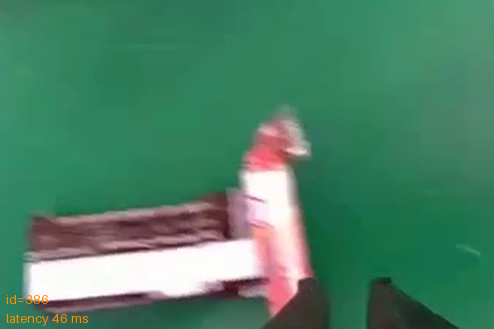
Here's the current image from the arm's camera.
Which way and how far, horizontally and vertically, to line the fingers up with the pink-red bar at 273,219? Left by 0.7 in, up by 0.3 in.
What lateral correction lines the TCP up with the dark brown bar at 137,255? Left by 2.2 in.
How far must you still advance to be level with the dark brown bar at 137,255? About 1.1 in.
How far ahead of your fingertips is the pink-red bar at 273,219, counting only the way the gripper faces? About 1.1 in.
